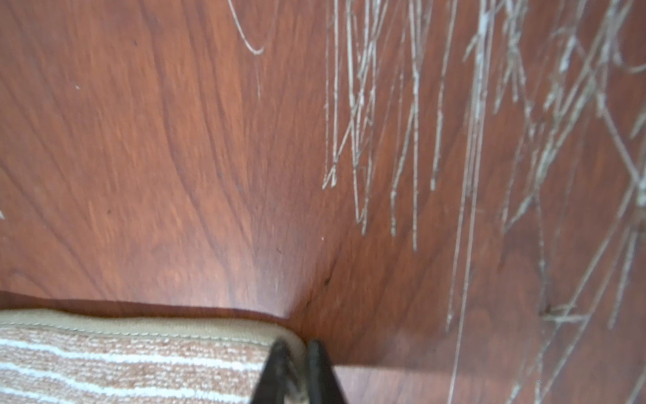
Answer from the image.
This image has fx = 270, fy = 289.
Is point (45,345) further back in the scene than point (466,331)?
Yep.
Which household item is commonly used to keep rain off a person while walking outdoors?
An umbrella.
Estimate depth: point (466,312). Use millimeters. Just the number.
87
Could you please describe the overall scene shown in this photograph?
The photograph shows a reddish-brown surface with a wood grain. A beige and white striped cloth with a stitched edge lies at the lower left, with the dark tips of a gripper at its corner. Loose, pale threads hang into view from the top and right.
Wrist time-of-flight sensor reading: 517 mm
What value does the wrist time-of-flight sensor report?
The wrist time-of-flight sensor reports 517 mm.
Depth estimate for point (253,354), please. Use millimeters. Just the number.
97
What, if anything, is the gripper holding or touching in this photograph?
The gripper is at the corner of a striped cloth and appears to be pinching it.
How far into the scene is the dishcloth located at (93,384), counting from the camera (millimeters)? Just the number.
112
